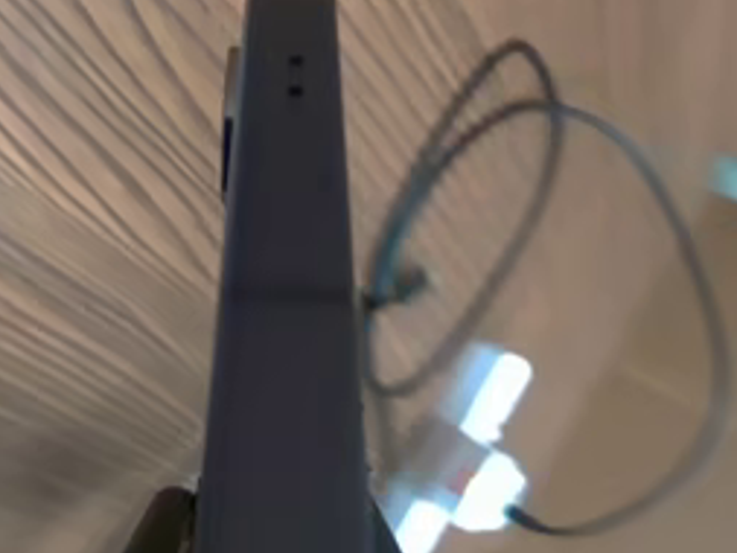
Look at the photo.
**Question:** Between the spot at (97, 85) and the spot at (170, 301), what's closest to the camera? Format: JSON
**Answer:** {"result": "spot at (97, 85)"}

**Question:** Between the spot at (135, 324) and the spot at (624, 176), what's closest to the camera? Format: JSON
**Answer:** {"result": "spot at (135, 324)"}

**Question:** Between the spot at (53, 499) and the spot at (578, 504), what's closest to the camera? Format: JSON
**Answer:** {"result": "spot at (53, 499)"}

**Question:** what is distance of the spot at (723, 231) to the camera
Measure in millimeters. Format: JSON
**Answer:** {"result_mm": 1056}

**Question:** Q: distance between the spot at (578, 504) and the spot at (53, 499)? Measure in millimeters. Format: JSON
**Answer:** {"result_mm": 762}

**Question:** Straight-line distance, the spot at (97, 85) to the spot at (135, 324)? Measure in millimeters. Format: JSON
**Answer:** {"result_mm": 93}

**Question:** How far apart are the spot at (170, 301) and the spot at (624, 176) in real space, point to point? Measure in millimeters. Format: JSON
**Answer:** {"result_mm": 492}

